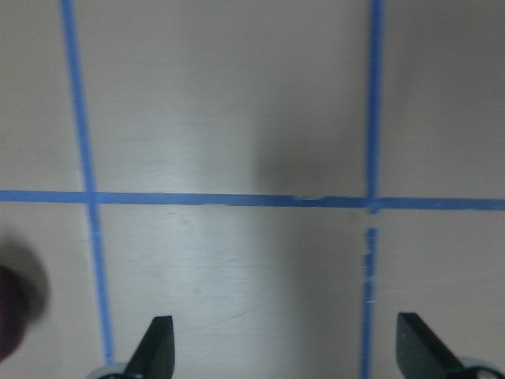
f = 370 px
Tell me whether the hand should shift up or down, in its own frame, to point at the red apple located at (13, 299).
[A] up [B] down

B

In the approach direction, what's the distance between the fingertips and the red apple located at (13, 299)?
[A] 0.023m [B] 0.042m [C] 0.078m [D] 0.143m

D

